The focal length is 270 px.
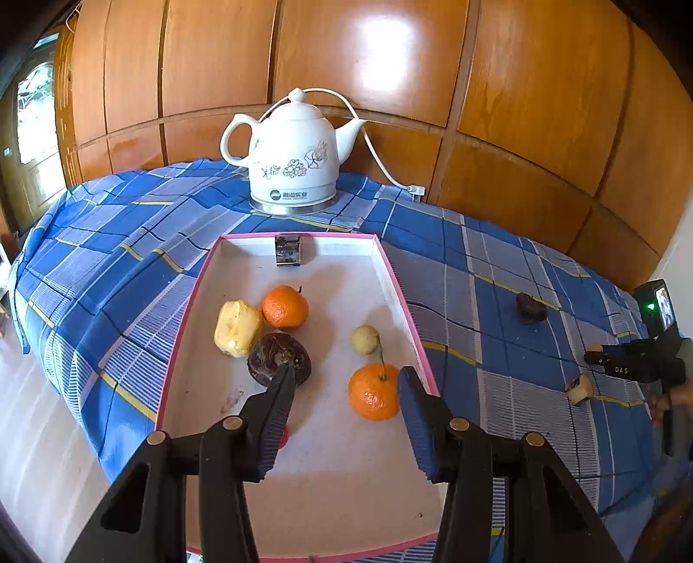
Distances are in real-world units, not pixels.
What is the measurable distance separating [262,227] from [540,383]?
0.401m

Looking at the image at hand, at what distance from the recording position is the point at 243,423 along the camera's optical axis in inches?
2.84

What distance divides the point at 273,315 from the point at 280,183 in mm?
241

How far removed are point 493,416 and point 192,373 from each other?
255 mm

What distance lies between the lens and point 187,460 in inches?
2.36

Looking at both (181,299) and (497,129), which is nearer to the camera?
(181,299)

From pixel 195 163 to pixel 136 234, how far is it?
39.9 cm

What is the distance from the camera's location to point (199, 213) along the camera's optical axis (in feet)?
1.211

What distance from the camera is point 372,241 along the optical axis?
30.8 cm

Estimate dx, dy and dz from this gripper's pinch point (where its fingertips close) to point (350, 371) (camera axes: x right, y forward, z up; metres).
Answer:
(0.005, 0.076, -0.021)

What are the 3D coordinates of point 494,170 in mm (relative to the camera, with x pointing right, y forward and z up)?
(308, 431, 268)

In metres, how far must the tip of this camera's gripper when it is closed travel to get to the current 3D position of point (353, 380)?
0.049

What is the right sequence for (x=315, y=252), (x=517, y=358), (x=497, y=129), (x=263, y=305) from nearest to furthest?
1. (x=263, y=305)
2. (x=517, y=358)
3. (x=315, y=252)
4. (x=497, y=129)

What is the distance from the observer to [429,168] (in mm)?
477

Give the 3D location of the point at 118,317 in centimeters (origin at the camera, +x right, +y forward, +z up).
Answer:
(-23.0, 19.9, -1.6)

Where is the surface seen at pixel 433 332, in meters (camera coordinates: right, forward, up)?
(0.087, 0.249, -0.030)

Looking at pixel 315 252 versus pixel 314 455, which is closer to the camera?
pixel 314 455

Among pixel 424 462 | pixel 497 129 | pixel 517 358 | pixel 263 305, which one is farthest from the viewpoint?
pixel 497 129

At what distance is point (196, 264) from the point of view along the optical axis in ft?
0.948

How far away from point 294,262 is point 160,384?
0.180m

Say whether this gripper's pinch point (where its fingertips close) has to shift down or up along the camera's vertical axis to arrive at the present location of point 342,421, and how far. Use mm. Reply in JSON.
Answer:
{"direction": "down", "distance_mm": 50}

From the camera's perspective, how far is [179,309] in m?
0.235

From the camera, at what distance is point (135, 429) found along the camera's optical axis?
0.465 ft

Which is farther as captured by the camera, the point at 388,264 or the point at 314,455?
the point at 388,264

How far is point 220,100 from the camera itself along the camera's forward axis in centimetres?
45.4

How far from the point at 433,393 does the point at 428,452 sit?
0.110 meters

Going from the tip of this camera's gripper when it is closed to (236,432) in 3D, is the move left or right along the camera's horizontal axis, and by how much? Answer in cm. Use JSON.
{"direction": "left", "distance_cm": 3.2}
